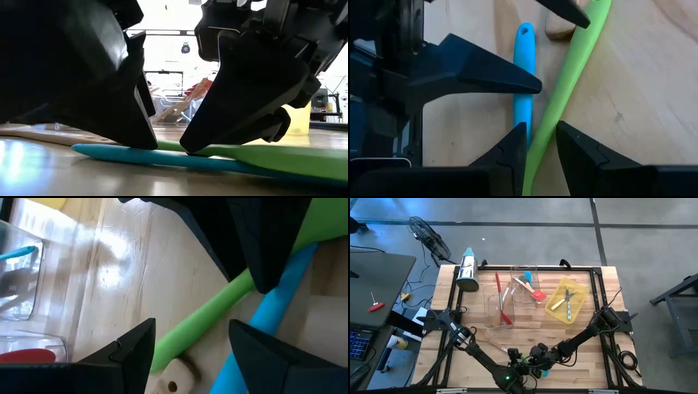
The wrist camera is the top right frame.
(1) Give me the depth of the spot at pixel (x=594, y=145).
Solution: 73 mm
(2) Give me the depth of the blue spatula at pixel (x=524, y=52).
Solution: 122 mm
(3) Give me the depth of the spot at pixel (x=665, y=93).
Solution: 96 mm
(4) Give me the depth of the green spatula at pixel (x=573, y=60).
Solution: 101 mm
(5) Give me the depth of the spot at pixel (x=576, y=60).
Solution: 101 mm
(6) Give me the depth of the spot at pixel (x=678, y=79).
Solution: 95 mm
